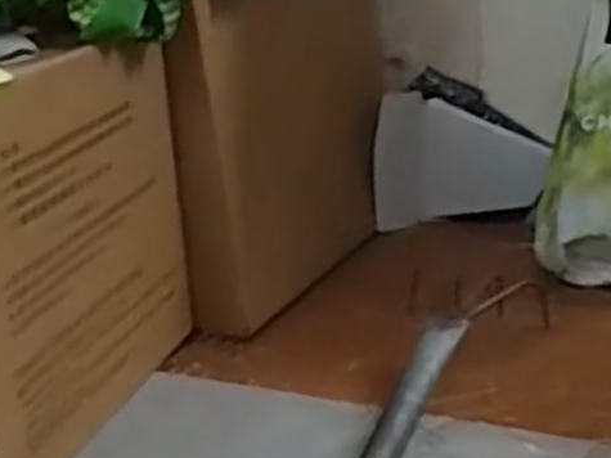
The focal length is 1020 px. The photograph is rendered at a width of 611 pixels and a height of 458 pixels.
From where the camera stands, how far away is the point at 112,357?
76.9 centimetres

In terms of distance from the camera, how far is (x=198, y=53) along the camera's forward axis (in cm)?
80.3

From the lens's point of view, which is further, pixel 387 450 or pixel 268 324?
pixel 268 324

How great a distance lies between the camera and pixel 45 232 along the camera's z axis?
2.230 feet

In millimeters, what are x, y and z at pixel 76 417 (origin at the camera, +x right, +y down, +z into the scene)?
(-164, 135, 729)

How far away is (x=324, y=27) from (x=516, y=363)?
35.5 centimetres

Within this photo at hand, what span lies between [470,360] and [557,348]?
7.6 cm

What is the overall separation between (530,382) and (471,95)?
37.4 cm

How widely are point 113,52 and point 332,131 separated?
293 mm

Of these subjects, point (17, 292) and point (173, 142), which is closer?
point (17, 292)

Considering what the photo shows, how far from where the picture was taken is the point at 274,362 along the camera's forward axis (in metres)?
0.863

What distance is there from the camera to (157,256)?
0.824 metres

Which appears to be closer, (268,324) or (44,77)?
(44,77)

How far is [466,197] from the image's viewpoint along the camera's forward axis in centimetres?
109.3

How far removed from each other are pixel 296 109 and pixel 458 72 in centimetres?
24.5

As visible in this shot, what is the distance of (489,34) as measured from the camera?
1057mm

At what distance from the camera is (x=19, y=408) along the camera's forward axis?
2.178ft

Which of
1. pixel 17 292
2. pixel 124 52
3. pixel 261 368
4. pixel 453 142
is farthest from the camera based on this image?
pixel 453 142

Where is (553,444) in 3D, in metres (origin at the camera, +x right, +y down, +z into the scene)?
(0.169, 0.146, 0.696)

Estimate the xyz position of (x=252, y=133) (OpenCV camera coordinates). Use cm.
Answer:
(-4.5, -8.1, 86.0)

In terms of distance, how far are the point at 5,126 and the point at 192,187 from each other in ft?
0.765

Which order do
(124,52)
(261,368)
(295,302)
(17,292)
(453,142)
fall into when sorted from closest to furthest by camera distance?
(17,292) → (124,52) → (261,368) → (295,302) → (453,142)

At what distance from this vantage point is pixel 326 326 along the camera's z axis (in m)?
0.908
